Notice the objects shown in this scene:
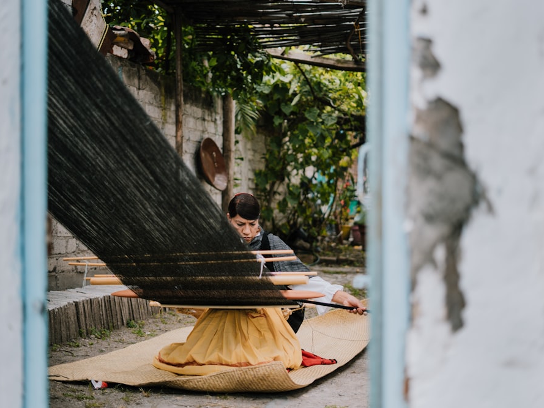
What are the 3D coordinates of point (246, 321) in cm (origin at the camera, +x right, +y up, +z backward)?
(-12, -58, -290)

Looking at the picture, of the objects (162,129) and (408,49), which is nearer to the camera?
(408,49)

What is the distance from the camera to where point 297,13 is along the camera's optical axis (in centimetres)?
468

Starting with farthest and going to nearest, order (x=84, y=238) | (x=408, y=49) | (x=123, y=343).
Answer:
(x=123, y=343), (x=84, y=238), (x=408, y=49)

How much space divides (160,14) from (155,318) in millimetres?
2877

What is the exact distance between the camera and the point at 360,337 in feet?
11.7

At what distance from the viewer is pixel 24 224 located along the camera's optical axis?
3.49 feet

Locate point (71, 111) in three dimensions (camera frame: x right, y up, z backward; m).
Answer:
(-0.53, 0.24, -1.55)

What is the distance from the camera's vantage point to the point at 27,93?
3.48 feet

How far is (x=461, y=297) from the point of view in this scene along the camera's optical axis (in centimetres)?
82

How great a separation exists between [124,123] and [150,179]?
25 centimetres

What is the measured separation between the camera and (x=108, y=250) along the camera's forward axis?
2233 mm

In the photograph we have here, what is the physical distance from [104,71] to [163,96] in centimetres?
376

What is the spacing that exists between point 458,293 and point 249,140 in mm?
6804

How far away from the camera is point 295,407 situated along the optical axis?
245 cm

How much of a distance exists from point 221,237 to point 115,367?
1.26m

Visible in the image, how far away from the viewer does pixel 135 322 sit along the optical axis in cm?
428

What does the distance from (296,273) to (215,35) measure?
11.6 ft

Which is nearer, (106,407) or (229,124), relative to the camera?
(106,407)

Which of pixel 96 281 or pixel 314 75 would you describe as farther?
pixel 314 75

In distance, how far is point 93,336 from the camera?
147 inches

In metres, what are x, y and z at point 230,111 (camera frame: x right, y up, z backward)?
(-0.44, 0.97, -6.16)

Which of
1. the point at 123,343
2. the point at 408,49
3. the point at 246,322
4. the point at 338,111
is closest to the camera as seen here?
the point at 408,49
